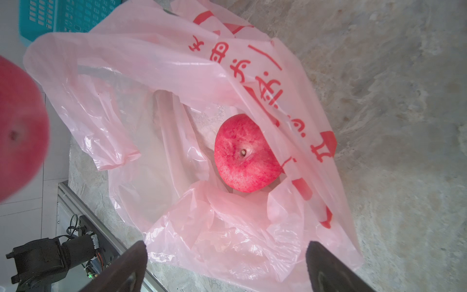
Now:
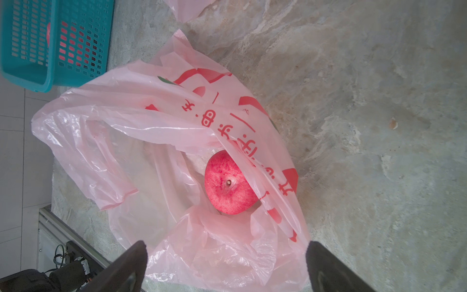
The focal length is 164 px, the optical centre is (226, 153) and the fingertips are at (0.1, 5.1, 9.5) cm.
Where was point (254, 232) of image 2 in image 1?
[272, 215]
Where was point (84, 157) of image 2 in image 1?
[78, 100]
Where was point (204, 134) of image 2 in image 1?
[213, 76]
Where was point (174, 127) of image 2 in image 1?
[174, 60]
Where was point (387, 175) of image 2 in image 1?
[466, 151]
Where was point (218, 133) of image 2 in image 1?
[230, 73]
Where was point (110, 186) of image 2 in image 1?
[108, 139]
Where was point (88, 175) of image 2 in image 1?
[84, 123]
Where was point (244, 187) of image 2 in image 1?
[263, 157]
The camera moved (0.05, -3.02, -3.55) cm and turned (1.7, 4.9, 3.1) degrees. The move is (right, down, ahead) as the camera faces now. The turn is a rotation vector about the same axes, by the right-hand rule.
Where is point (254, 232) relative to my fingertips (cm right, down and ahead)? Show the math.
In image 1: (272, 215)
Lens distortion: small, but non-square pixels can throw off triangulation
Depth by eye ≈ 19.0 cm
Right of the camera ≈ 3.2 cm
Down from the camera ≈ 8.5 cm
Offset = (right, down, depth) − fingertips = (3.2, 8.5, 19.0) − (0.1, 5.1, 9.5) = (3.1, 3.4, 9.5) cm
Between the fingers? no
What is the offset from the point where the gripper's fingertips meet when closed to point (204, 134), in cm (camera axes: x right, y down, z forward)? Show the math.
In image 1: (213, 76)
Lens distortion: small
With the camera's turn undone = (213, 76) rotated by (-1.7, -4.9, -3.1) degrees = (195, 82)
Parallax in y = 82 − 134 = -52 px
Pixels from centre = 82 − 153 = -71 px
Depth = (focal length × move down − pixels from centre × move ahead) ÷ parallax = (164 × (-3.02) − (-71) × (-3.55)) ÷ (-52) = (-495.28 − 252.05) ÷ (-52) = -747.33 ÷ (-52) = 14.4 cm
Right of the camera ≈ -1.9 cm
Down from the camera ≈ -1.5 cm
Offset = (right, down, depth) − fingertips = (-1.9, -1.5, 14.4) − (0.1, 5.1, 9.5) = (-2.0, -6.6, 4.9) cm
Between the fingers? no
